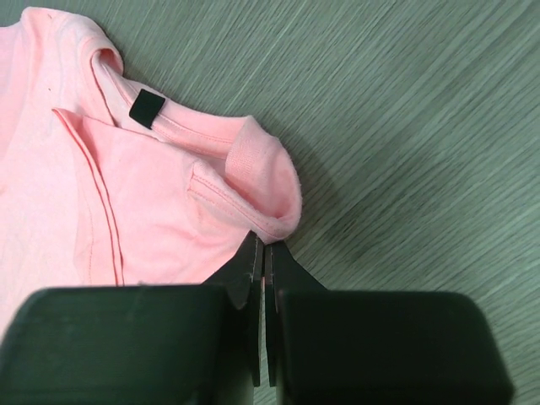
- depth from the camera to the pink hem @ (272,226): 0.14 m
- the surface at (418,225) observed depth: 0.14 m
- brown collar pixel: brown collar not visible
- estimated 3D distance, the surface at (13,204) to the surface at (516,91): 0.39 m
